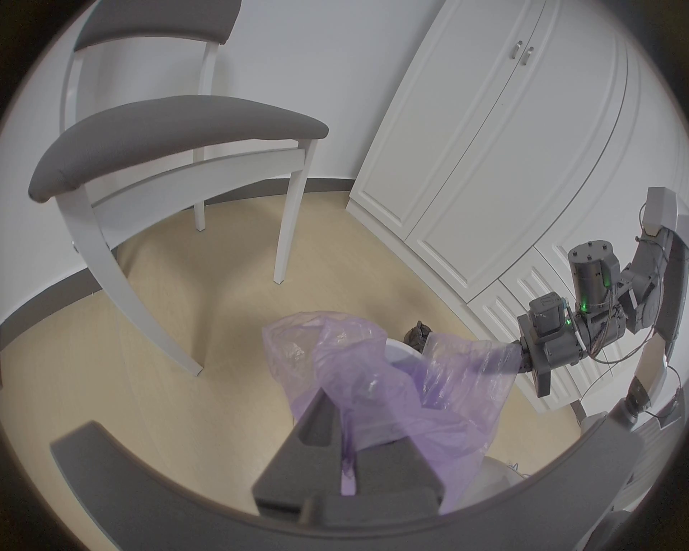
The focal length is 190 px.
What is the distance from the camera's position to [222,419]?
0.277 meters

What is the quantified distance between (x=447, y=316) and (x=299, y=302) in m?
0.637

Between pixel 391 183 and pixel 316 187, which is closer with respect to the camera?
pixel 391 183

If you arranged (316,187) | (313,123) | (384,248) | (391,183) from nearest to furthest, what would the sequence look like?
(313,123) → (391,183) → (384,248) → (316,187)

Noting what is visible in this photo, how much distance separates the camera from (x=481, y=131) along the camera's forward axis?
0.452 m

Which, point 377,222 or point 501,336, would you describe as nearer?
point 501,336

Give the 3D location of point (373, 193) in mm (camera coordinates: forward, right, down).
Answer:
(869, 148, -409)

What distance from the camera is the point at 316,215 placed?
2.928 ft

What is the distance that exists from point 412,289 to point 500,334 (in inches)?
17.45

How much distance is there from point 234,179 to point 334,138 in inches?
35.41

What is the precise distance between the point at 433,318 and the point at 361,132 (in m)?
1.065

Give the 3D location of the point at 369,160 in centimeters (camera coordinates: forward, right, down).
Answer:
(81.3, 12.6, -56.5)

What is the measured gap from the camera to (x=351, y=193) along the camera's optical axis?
96.0 centimetres

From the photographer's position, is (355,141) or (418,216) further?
(355,141)

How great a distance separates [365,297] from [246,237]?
1.592 ft

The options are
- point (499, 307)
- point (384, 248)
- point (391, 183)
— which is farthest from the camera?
point (384, 248)

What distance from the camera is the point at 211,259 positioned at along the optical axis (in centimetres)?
51.1

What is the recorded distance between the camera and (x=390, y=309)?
656mm

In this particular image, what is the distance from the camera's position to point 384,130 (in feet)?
2.295

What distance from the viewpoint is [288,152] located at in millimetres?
250

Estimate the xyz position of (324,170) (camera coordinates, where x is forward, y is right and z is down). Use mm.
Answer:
(981, -107, -607)

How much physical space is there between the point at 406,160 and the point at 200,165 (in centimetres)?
79.6

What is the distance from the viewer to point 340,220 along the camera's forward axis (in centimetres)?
93.9
